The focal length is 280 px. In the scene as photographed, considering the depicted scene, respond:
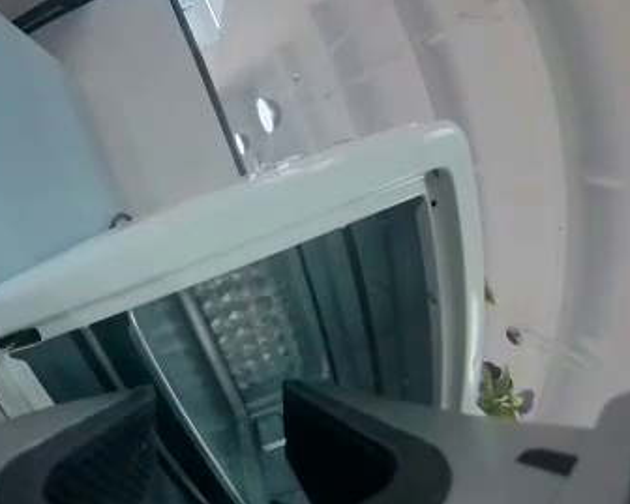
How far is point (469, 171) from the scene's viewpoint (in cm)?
13.1

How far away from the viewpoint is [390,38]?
2950 mm

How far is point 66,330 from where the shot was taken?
84 millimetres

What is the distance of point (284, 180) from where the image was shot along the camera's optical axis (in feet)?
0.330

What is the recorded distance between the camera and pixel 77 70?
343 mm

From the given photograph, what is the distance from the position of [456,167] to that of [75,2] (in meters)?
0.689

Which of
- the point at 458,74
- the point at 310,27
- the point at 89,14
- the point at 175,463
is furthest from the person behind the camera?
the point at 310,27

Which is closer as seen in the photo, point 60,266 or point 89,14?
point 60,266

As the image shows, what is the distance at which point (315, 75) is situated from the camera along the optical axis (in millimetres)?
4029

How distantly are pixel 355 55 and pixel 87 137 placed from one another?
401.4cm

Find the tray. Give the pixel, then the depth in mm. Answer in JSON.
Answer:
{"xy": [242, 317], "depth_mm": 373}

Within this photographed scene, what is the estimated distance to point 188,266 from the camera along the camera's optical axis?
0.098 m

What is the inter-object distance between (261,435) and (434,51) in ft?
11.744

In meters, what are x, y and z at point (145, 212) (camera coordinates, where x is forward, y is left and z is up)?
(0.456, 0.309, 0.075)

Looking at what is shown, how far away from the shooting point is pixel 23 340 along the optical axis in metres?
0.076

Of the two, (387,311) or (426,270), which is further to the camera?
(387,311)

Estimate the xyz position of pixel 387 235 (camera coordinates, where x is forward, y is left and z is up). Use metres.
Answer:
(0.168, -0.041, 0.009)

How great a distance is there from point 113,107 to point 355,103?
402.2 centimetres
